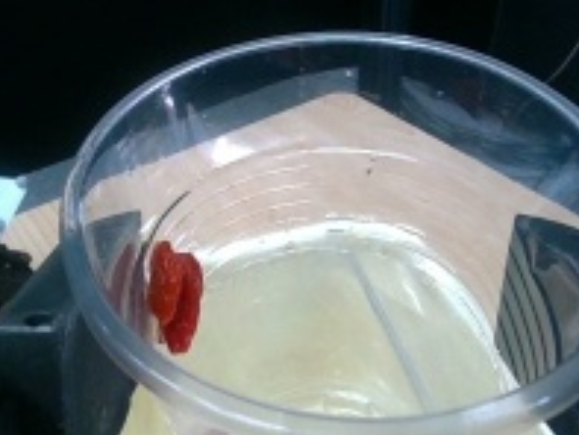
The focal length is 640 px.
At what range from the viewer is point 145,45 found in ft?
4.28

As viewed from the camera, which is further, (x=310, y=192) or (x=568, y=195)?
(x=310, y=192)

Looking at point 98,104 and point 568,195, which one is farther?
point 98,104

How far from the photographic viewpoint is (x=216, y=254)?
0.13 m

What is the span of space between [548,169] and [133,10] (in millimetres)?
1275

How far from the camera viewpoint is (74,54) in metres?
1.24

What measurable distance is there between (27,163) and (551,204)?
133.5cm

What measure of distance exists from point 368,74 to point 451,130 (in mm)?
18

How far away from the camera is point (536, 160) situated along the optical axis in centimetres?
9.9

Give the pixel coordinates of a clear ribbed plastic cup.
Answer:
(360, 321)

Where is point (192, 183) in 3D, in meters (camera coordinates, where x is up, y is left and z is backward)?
(0.006, 0.018, -0.117)

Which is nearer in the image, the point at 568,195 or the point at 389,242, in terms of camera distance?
the point at 568,195

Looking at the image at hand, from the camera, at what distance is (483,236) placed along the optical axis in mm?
121

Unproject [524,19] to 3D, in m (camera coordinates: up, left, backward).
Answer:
(0.439, -0.519, -1.446)

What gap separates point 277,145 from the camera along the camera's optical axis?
12.7 centimetres

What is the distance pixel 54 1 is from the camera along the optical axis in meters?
1.17

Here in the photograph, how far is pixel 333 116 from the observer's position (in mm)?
125
